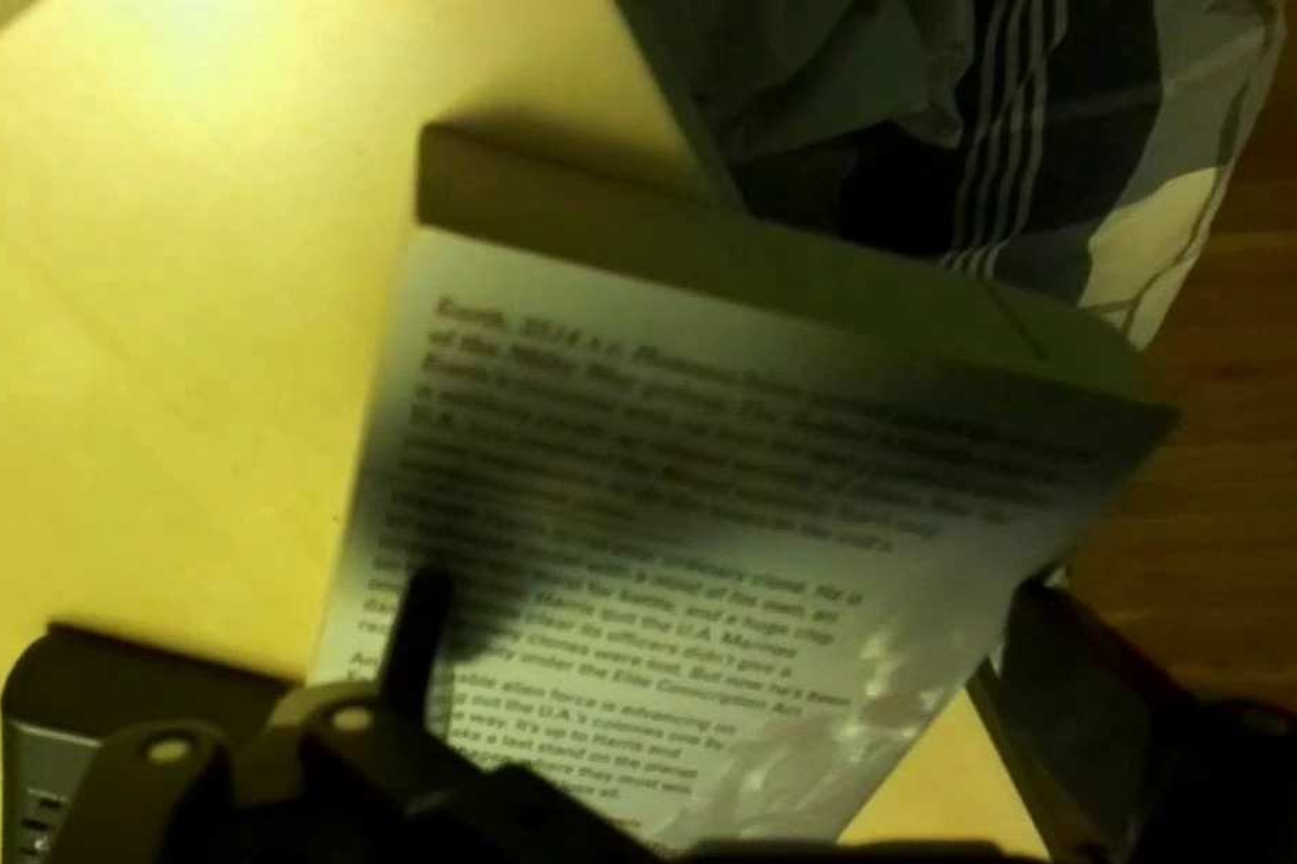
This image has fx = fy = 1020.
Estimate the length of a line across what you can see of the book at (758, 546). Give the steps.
True span ≈ 10.0 cm
Edge pixels: (365, 435), (1003, 615)
Span in pixels = √((1003 − 365)² + (615 − 435)²) = 663 px
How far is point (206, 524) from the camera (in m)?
0.18
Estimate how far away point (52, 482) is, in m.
0.18
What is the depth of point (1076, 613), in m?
0.14
